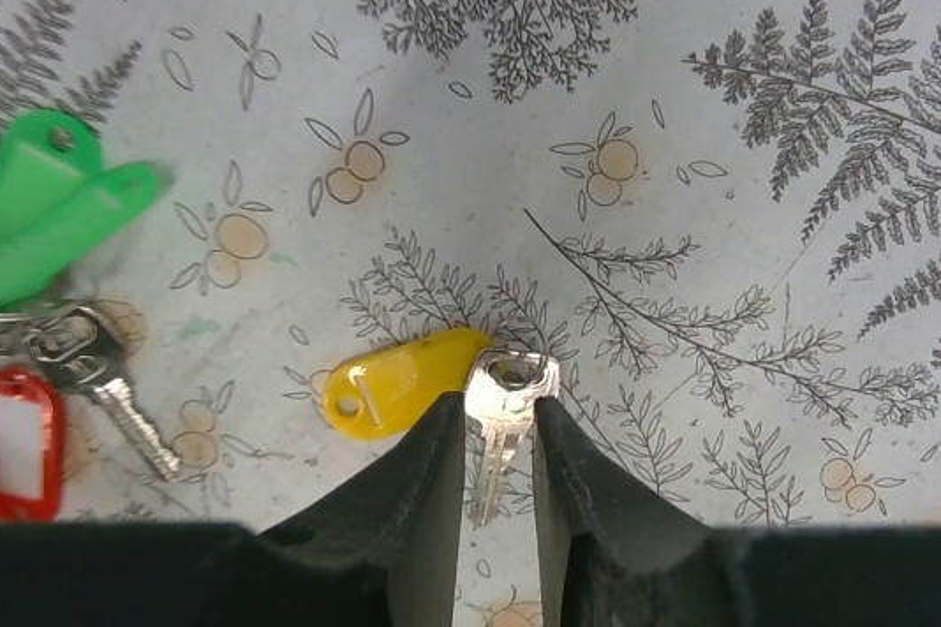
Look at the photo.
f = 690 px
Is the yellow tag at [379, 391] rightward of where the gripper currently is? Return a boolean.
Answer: False
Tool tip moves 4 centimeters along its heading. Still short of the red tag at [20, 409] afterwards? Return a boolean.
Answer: False
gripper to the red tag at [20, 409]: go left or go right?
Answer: Left.
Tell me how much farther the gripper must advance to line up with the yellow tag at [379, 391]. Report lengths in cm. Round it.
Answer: 2 centimeters.
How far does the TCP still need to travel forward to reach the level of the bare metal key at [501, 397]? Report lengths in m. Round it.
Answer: 0.02 meters.
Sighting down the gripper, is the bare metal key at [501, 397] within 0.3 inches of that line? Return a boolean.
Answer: False
